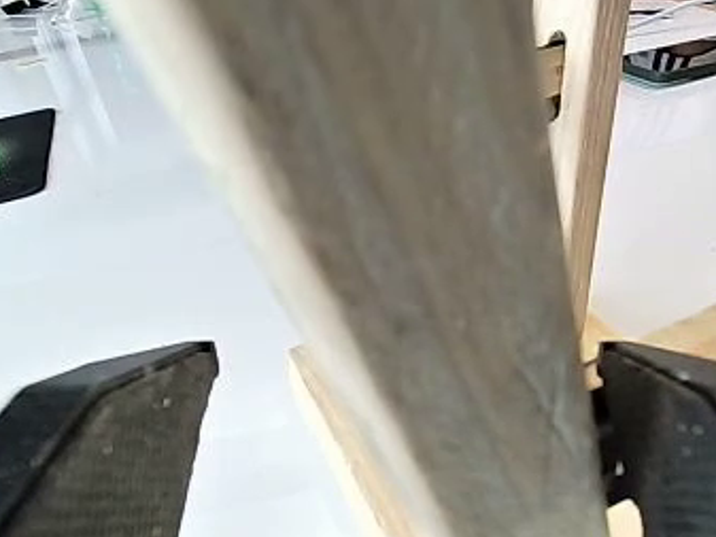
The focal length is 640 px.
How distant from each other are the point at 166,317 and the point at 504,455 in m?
0.332

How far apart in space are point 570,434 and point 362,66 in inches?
2.10

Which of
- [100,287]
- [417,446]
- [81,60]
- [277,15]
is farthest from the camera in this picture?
[81,60]

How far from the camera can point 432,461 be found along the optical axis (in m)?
0.071

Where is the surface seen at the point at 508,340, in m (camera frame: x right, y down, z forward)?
(0.017, 0.008, 0.069)

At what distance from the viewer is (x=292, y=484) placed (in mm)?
253

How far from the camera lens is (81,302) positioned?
16.12 inches

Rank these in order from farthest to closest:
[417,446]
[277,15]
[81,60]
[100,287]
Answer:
[81,60] → [100,287] → [417,446] → [277,15]

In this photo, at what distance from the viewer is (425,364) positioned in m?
0.065

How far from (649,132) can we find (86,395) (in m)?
0.520

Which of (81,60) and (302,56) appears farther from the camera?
(81,60)

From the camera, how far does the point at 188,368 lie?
0.302ft

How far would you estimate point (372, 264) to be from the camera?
0.058 m

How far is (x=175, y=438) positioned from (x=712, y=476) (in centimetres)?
6.6

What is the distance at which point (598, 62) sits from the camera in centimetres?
19.2

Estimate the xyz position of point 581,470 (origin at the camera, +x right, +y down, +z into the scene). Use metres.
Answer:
(0.030, 0.027, 0.083)

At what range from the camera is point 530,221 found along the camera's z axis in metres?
0.064

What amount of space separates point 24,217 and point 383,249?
550mm

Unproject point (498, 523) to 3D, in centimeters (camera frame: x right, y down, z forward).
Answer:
(1.8, 3.3, 7.9)

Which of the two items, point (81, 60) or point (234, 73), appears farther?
point (81, 60)

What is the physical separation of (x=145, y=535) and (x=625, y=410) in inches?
2.46

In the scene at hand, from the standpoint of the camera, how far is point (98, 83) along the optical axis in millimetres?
861
